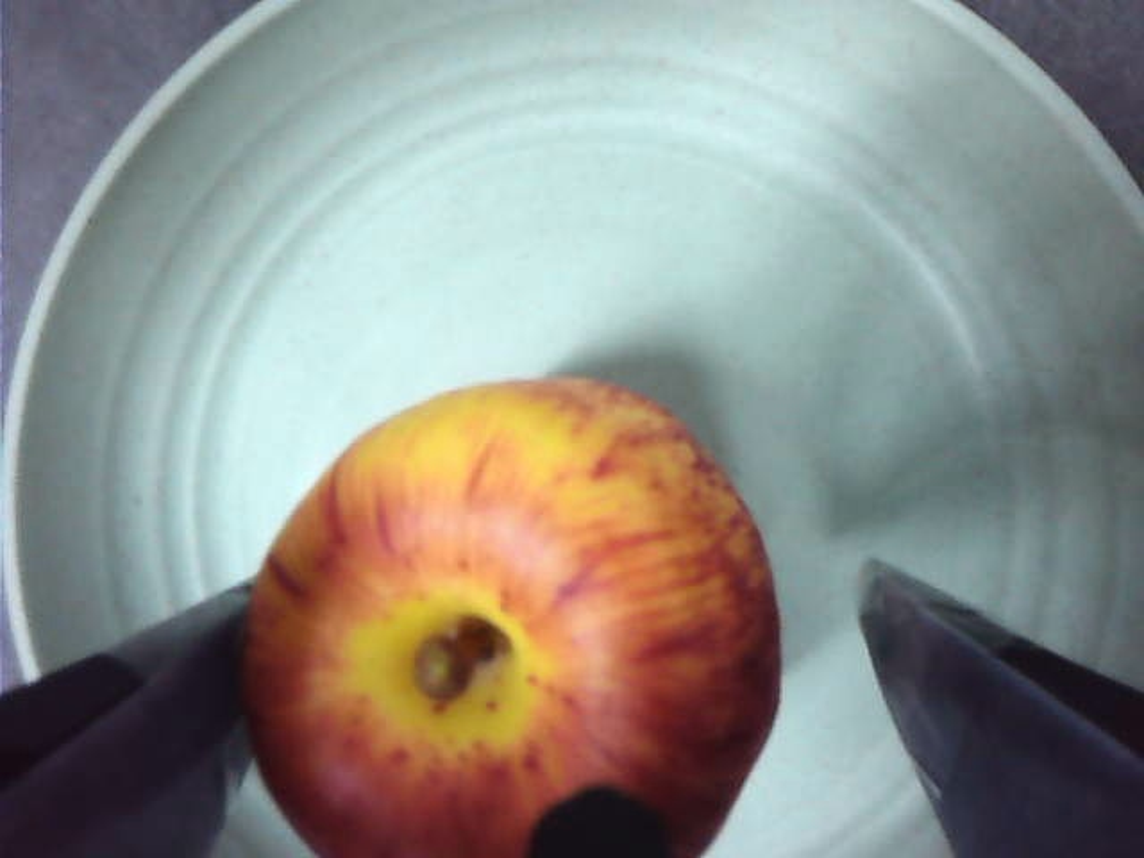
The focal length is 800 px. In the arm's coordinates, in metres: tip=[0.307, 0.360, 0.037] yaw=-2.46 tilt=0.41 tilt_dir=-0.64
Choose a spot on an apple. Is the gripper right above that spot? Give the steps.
Apple: pixel (513, 612)
Going straight down, the gripper lands at: (585, 582)
Gap right in the picture: about -0.003 m
Gap up in the picture: about 0.005 m (measured parallel to the ground, though from here the point appears below the landing spot)
Picture right, in the arm's axes = (cos(yaw), sin(yaw)) = (cos(-2.46), sin(-2.46)) = (-0.777, -0.630)
Picture up, in the arm's axes = (-sin(yaw), cos(yaw)) = (0.630, -0.777)
Move = gap right * picture right + gap up * picture up = -0.003 * (-0.777, -0.630) + 0.005 * (0.630, -0.777) = (0.005, -0.002) m
Target = tip + move = (0.307, 0.360) + (0.005, -0.002) = (0.312, 0.358) m
Distance to move = sqrt(0.005^2 + (-0.002)^2) = 0.005 m
Lined up (within 0.02 m)? 0.005 < 0.02, so yes
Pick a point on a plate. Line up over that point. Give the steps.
Plate: pixel (828, 224)
Going straight down, the gripper lands at: (585, 582)
Gap right in the picture: about 0.041 m
Gap up in the picture: about 0.062 m
Picture right, in the arm's axes = (cos(yaw), sin(yaw)) = (cos(-2.46), sin(-2.46)) = (-0.777, -0.630)
Picture up, in the arm's axes = (-sin(yaw), cos(yaw)) = (0.630, -0.777)
Move = gap right * picture right + gap up * picture up = 0.041 * (-0.777, -0.630) + 0.062 * (0.630, -0.777) = (0.007, -0.074) m
Target = tip + move = (0.307, 0.360) + (0.007, -0.074) = (0.314, 0.286) m
Distance to move = sqrt(0.007^2 + (-0.074)^2) = 0.074 m
Lined up before moving (within 0.02 m)? 0.074 >= 0.02, so no
